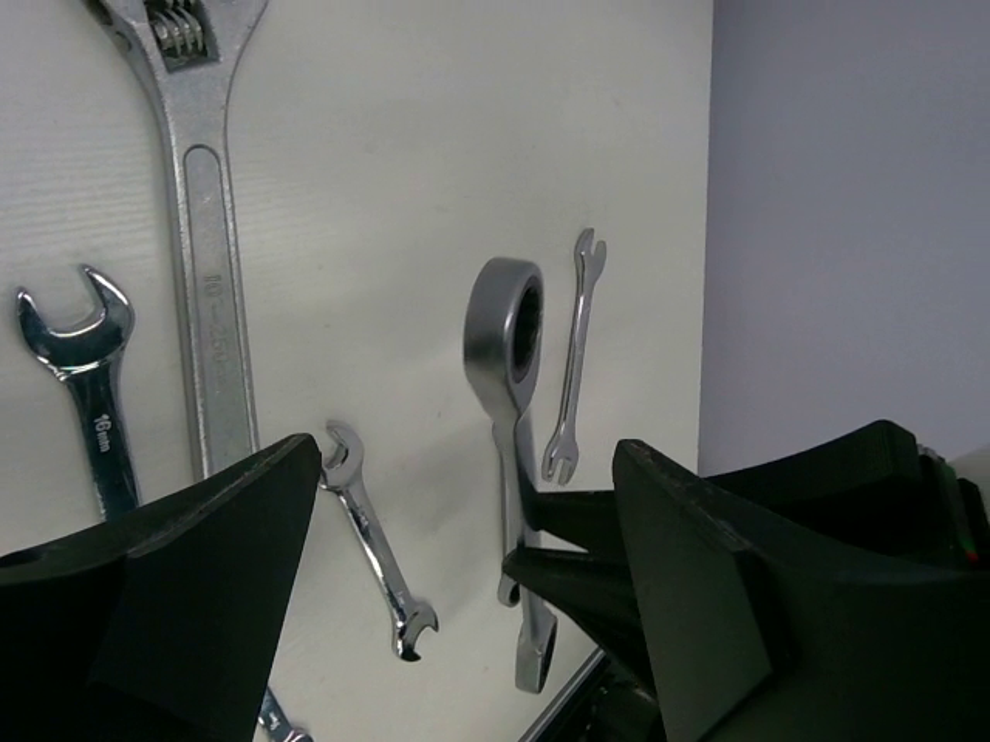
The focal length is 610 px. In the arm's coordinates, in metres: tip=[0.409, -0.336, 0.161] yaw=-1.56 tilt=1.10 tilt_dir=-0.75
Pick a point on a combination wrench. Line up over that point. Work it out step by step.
Combination wrench: at (503, 317)
Spot straight below the gripper: (198, 388)
Gap right in the image ≈ 0.004 m
Gap up in the image ≈ 0.033 m
Image right, in the arm's axes = (cos(yaw), sin(yaw)) = (cos(-1.56), sin(-1.56)) = (0.011, -1.000)
Image up, in the arm's axes = (-sin(yaw), cos(yaw)) = (1.000, 0.011)
Move = gap right × image right + gap up × image up = 0.004 × (0.011, -1.000) + 0.033 × (1.000, 0.011) = (0.033, -0.004) m
New position = tip + move = (0.409, -0.336) + (0.033, -0.004) = (0.442, -0.340) m
Length of the move = √(0.033² + (-0.004)²) = 0.033 m
Lined up before moving (within 0.02 m)? 0.033 ≥ 0.02, so no
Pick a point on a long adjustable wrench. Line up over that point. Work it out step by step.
Long adjustable wrench: at (183, 45)
Spot straight below the gripper: (198, 388)
Gap right in the image ≈ -0.002 m
Gap up in the image ≈ 0.116 m
Image right, in the arm's axes = (cos(yaw), sin(yaw)) = (cos(-1.56), sin(-1.56)) = (0.011, -1.000)
Image up, in the arm's axes = (-sin(yaw), cos(yaw)) = (1.000, 0.011)
Move = gap right × image right + gap up × image up = -0.002 × (0.011, -1.000) + 0.116 × (1.000, 0.011) = (0.116, 0.003) m
New position = tip + move = (0.409, -0.336) + (0.116, 0.003) = (0.525, -0.333) m
Length of the move = √(0.116² + 0.003²) = 0.116 m
Lined up before moving (within 0.02 m)? 0.116 ≥ 0.02, so no
